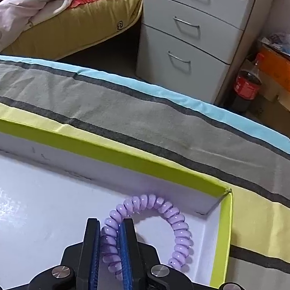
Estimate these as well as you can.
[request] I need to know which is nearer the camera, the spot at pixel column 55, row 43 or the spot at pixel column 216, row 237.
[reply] the spot at pixel column 216, row 237
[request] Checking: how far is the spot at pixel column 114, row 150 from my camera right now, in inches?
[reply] about 4.7 in
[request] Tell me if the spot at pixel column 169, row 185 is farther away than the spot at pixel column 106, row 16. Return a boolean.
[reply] false
